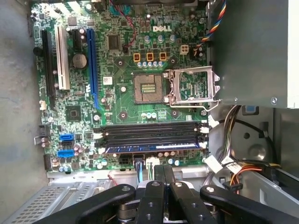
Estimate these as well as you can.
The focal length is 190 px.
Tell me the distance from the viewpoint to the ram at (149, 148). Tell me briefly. The camera sees the ram at (149, 148) at a depth of 0.254 m.
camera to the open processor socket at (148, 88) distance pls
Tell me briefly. The open processor socket at (148, 88) is at a depth of 0.267 m.
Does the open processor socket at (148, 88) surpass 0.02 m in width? Yes
